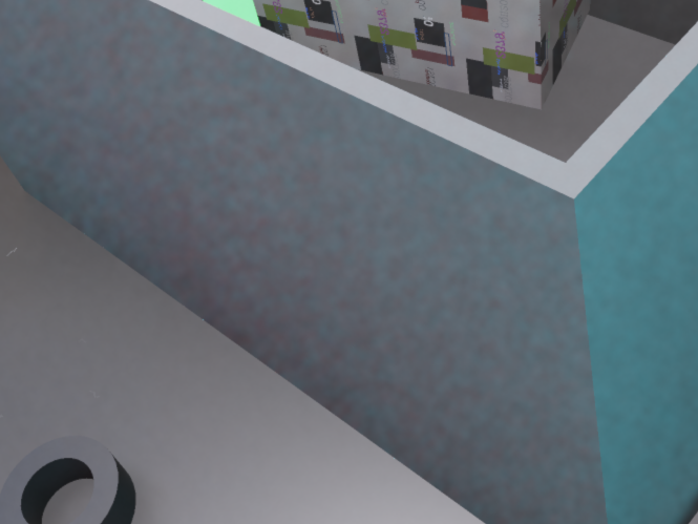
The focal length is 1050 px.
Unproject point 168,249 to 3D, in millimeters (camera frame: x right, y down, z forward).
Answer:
(-76, -5, 439)

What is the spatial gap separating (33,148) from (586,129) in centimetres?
26.0

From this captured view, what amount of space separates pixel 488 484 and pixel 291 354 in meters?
0.101

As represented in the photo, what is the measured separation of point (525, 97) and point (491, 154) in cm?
27.3

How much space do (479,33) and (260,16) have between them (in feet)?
0.375

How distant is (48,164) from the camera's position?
1.591ft

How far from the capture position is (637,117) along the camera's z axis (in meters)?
0.204

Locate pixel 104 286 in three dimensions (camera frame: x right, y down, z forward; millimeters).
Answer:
(-121, 12, 515)

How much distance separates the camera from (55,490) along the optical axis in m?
0.446

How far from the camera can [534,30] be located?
0.435m

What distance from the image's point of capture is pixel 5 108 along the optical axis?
466 millimetres

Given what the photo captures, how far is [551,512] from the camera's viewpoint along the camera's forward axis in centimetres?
33.1

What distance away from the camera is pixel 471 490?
0.376 metres

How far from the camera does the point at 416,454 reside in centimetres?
39.3

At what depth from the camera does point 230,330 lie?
463 mm

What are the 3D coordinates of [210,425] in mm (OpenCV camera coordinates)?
(-60, 70, 450)
